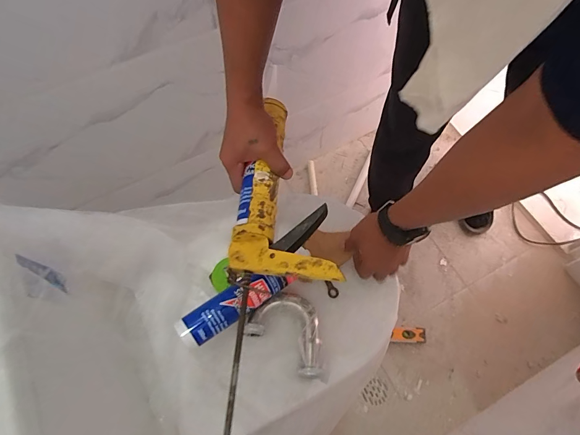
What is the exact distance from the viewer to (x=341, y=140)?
1.148m

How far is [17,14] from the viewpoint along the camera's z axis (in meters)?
0.515

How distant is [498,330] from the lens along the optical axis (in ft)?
2.988

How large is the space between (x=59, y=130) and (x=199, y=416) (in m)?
0.564

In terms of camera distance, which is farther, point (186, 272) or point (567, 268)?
point (567, 268)

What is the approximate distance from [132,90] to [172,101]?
8.3cm

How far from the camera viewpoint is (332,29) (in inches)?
30.51

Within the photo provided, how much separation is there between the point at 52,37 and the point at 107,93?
0.383 ft

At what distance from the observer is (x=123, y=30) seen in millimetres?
587

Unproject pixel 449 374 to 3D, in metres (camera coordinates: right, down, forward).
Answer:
(0.414, 0.408, 0.878)

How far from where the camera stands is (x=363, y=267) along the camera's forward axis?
54.6 centimetres

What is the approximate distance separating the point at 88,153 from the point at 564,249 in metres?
1.230

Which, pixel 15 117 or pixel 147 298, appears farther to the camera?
pixel 15 117

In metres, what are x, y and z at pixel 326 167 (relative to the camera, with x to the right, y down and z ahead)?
(0.122, -0.160, 1.140)

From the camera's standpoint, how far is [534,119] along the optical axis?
0.820 ft

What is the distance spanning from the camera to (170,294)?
1.890 feet

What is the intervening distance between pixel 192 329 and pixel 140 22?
48.4 cm

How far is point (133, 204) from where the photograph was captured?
0.907m

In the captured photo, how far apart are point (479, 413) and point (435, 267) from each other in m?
0.379

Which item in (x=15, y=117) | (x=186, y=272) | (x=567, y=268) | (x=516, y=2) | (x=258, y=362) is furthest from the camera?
(x=567, y=268)

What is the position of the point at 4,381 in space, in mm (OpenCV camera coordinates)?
(-255, 147, 331)

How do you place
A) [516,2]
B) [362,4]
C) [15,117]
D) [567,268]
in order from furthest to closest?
1. [567,268]
2. [362,4]
3. [15,117]
4. [516,2]
